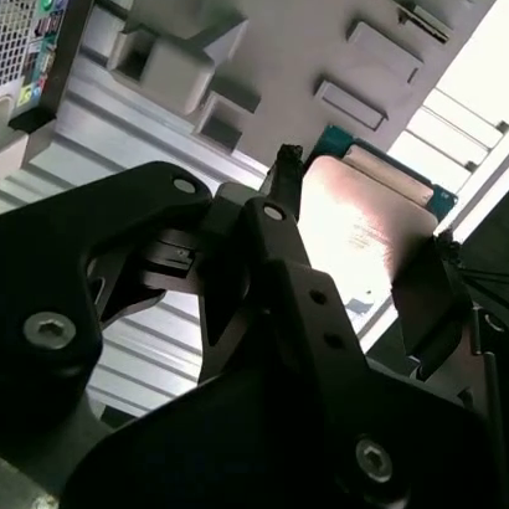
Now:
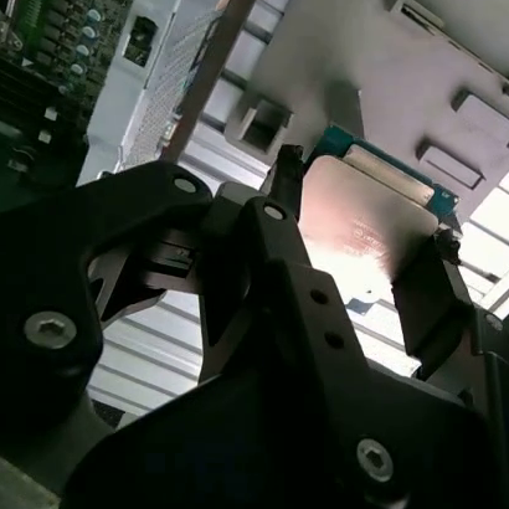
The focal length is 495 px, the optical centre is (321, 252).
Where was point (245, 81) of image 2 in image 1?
[125, 10]
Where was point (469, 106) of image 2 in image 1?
[363, 35]
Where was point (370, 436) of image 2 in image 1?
on the gripper
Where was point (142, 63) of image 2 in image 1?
out of view
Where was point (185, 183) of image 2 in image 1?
on the gripper
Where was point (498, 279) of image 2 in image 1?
hidden
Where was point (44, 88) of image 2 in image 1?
out of view
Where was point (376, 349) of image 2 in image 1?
hidden
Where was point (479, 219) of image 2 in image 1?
hidden
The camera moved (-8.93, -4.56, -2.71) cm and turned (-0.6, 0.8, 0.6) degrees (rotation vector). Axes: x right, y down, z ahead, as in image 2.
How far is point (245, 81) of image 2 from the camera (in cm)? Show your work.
Match in image 1: (125, 10)
Lens distortion: small
With the camera's turn undone = (125, 10) rotated by (0.6, -0.8, -0.6) degrees = (113, 4)
Shift in x = 113 − 245 = -132 px
Pixels from centre = 113 − 321 = -208 px
Depth = (focal length × move right − pixels from centre × move ahead) ÷ shift = (495 × (-8.93) − (-208) × (-2.71)) ÷ (-132) = (-4420.35 − 563.68) ÷ (-132) = -4984.03 ÷ (-132) = 37.8 cm
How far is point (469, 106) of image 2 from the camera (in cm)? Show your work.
Match in image 1: (363, 35)
Lens distortion: small
With the camera's turn undone = (363, 35) rotated by (0.6, -0.8, -0.6) degrees = (354, 29)
Shift in x = 354 − 469 = -115 px
Pixels from centre = 354 − 321 = 33 px
Depth = (focal length × move right − pixels from centre × move ahead) ÷ shift = (495 × (-8.93) − 33 × (-2.71)) ÷ (-115) = (-4420.35 − (-89.43)) ÷ (-115) = -4330.92 ÷ (-115) = 37.7 cm
